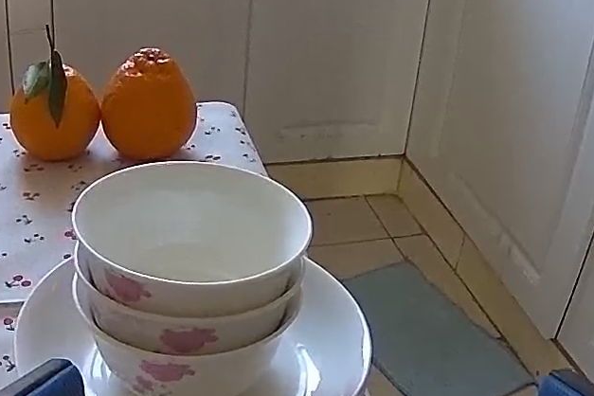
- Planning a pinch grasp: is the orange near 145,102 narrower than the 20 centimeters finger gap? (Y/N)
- Y
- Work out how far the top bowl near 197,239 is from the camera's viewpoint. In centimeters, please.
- 34.7 centimeters
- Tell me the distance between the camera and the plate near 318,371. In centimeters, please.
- 36.0 centimeters
